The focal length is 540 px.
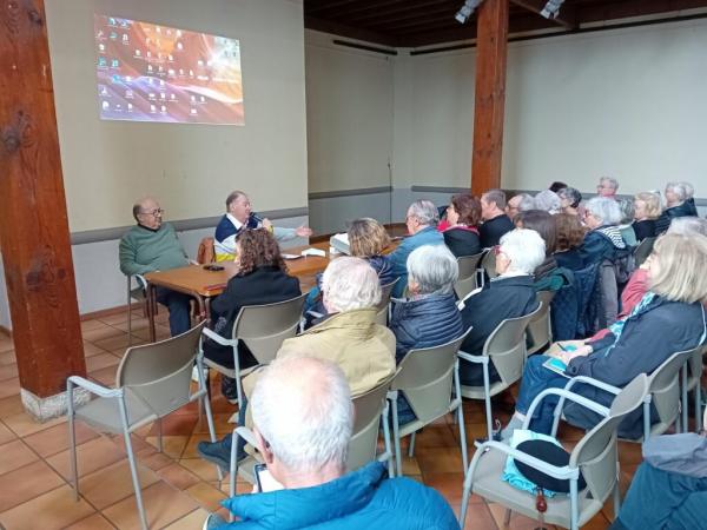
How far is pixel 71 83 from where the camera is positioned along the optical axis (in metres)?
4.20

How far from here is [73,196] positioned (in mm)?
4340

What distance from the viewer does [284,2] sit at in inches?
221

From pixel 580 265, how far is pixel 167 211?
358cm

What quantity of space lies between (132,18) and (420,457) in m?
4.15

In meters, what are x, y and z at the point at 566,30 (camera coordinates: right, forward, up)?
(2.83, 7.21, 3.13)

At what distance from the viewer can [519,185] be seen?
805cm

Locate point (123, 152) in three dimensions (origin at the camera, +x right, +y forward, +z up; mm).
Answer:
(-1952, 4594, 954)

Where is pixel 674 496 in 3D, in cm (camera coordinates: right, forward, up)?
(73, 124, -53)

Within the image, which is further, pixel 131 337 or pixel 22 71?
pixel 131 337

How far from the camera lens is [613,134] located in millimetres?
7172

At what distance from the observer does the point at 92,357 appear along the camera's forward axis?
3773 mm

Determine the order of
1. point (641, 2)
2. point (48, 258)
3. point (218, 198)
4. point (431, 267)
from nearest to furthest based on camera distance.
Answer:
point (431, 267) < point (48, 258) < point (218, 198) < point (641, 2)

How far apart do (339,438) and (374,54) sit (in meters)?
8.26

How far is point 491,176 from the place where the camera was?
226 inches

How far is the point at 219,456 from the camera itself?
201cm

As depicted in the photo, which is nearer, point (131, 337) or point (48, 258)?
point (48, 258)

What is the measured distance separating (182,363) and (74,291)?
3.52 ft

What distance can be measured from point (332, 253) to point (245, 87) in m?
2.44

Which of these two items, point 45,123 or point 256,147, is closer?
point 45,123

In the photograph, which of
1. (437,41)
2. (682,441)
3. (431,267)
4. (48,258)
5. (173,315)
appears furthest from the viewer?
(437,41)

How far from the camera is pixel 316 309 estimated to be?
10.00 feet

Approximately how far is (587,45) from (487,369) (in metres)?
6.39
